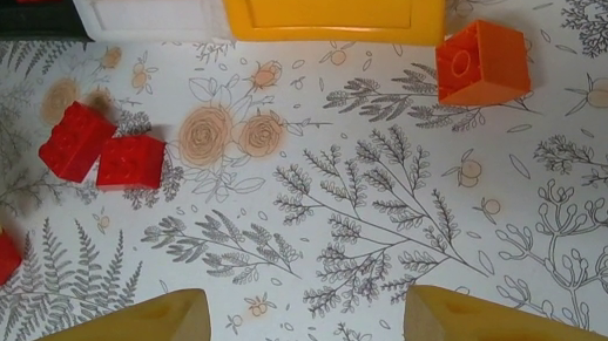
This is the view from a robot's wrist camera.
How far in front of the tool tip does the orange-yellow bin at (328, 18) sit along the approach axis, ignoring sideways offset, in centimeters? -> Still 17.0 cm.
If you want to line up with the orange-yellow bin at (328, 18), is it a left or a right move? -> Looks like right.
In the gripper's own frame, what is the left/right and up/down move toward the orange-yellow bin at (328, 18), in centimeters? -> Move the gripper 1.4 cm right and 2.6 cm up.
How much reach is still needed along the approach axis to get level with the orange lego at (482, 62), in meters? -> Estimated 0.128 m.
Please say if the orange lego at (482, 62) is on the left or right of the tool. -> Right for the orange lego at (482, 62).
